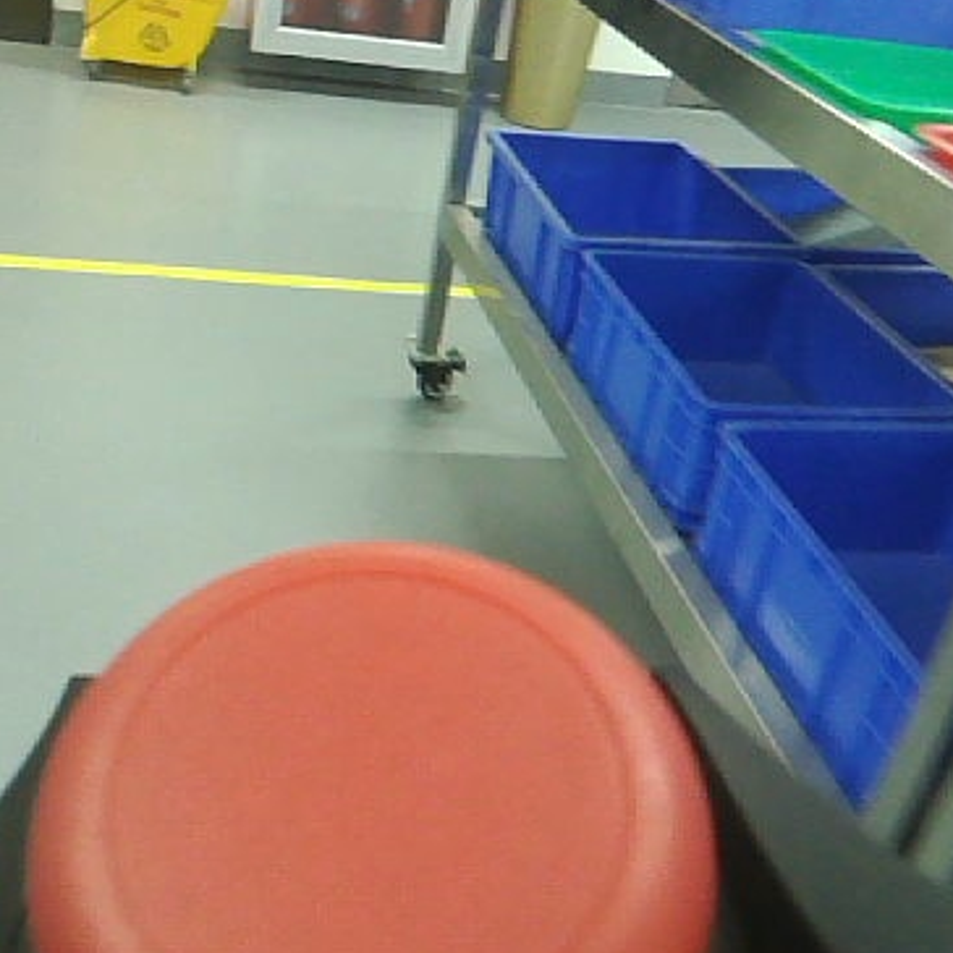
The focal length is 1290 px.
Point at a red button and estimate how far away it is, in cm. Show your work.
Position in the image: (370, 831)
Endpoints: (35, 818), (708, 818)
Size in the image = 708 - 35 = 673 px
Real size ≈ 4.4 cm
Distance from the camera = focal length × real size / size in the image = 1290 × 4.4 / 673 = 8.4 cm
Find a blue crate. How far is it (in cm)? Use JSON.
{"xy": [802, 553], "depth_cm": 114.7}
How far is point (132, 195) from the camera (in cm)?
307.9
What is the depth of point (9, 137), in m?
3.296
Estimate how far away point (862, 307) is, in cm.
164.2
